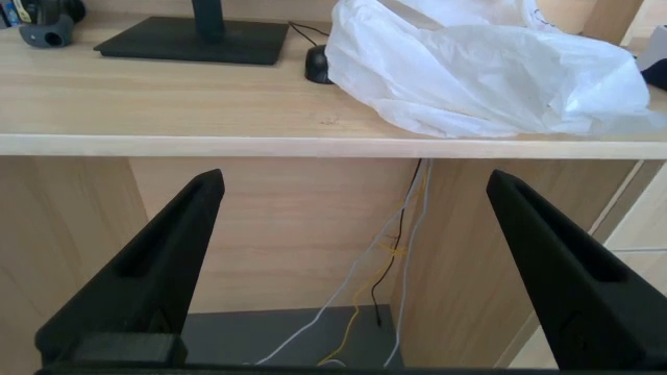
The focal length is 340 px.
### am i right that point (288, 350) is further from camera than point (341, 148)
Yes

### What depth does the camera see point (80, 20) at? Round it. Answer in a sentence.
Point (80, 20) sits about 53 centimeters away.

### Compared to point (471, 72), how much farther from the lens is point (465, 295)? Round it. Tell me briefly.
Close to 44 centimeters.

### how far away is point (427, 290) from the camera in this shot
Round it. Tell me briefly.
Roughly 89 centimeters.

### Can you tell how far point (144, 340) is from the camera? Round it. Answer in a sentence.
I'd say 6 centimeters.

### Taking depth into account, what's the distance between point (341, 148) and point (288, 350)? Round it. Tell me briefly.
approx 95 centimeters

